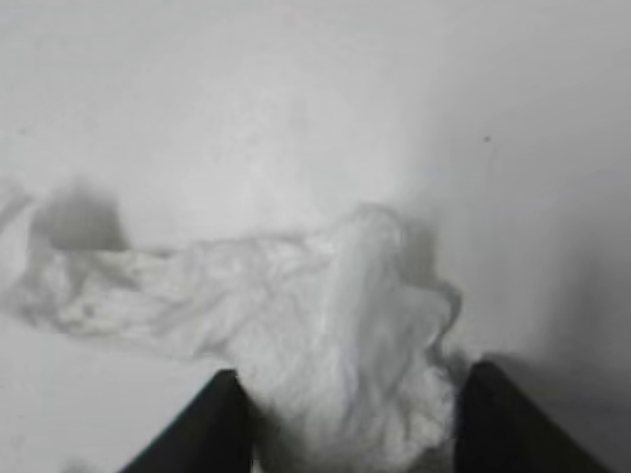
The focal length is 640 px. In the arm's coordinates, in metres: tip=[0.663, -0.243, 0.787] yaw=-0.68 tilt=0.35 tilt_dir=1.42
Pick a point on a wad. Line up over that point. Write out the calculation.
Wad: at (335, 339)
Going straight down, the gripper lands at: (357, 424)
Error right in the image ~ -0.002 m
Error up in the image ~ 0.019 m
Image right, in the arm's axes = (cos(yaw), sin(yaw)) = (cos(-0.68), sin(-0.68)) = (0.778, -0.629)
Image up, in the arm's axes = (-sin(yaw), cos(yaw)) = (0.629, 0.778)
Move = error right * image right + error up * image up = -0.002 * (0.778, -0.629) + 0.019 * (0.629, 0.778) = (0.010, 0.016) m
New position = tip + move = (0.663, -0.243) + (0.010, 0.016) = (0.673, -0.227) m
Length of the move = sqrt(0.010**2 + 0.016**2) = 0.019 m
Lined up already (within 0.02 m)? 0.019 < 0.02, so yes
